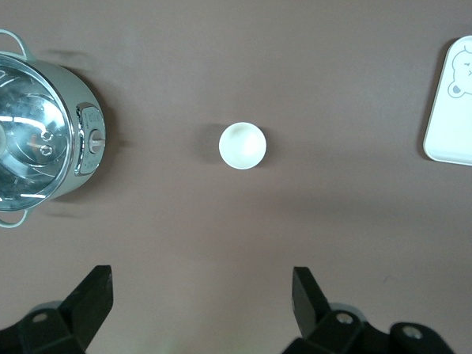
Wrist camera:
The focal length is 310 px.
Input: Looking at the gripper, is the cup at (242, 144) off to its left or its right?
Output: right
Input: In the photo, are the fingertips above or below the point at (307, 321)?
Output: above
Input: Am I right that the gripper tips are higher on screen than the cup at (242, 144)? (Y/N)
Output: N
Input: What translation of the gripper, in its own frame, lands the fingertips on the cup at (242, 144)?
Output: 46 millimetres right / 69 millimetres up / 376 millimetres forward
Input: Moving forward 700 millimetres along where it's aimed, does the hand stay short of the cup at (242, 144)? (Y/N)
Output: N
